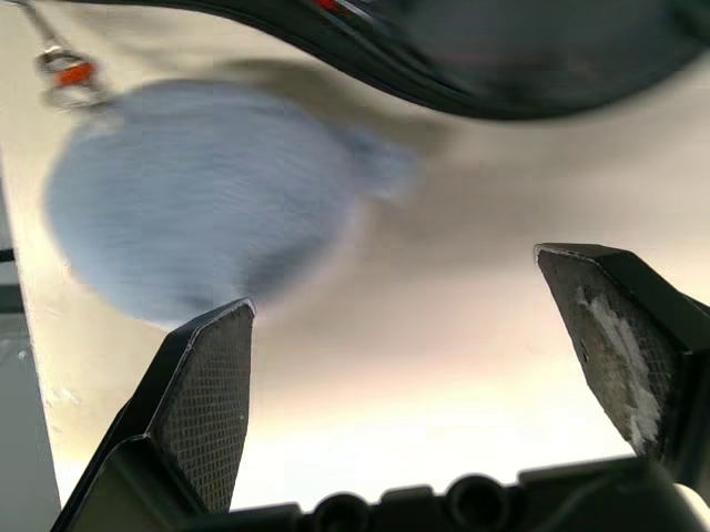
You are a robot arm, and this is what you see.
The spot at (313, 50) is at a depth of 5.2 inches.
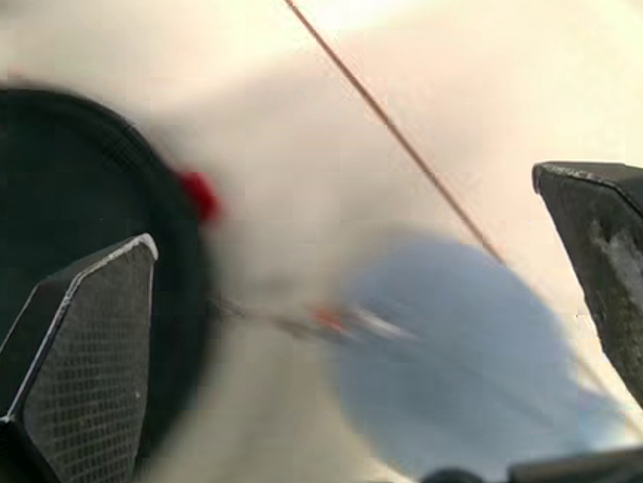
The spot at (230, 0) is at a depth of 10.4 inches.
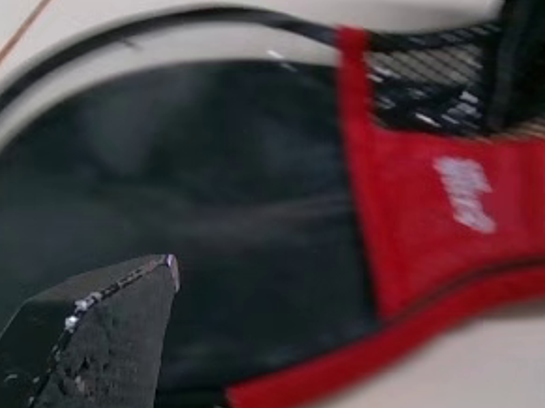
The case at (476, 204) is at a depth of 10.3 inches.
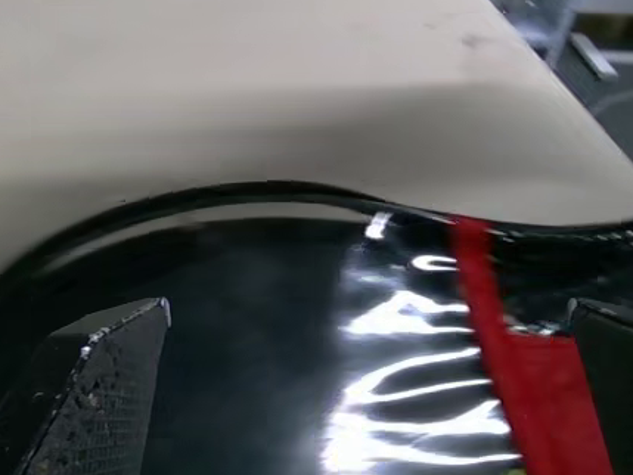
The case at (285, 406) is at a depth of 6.3 inches.
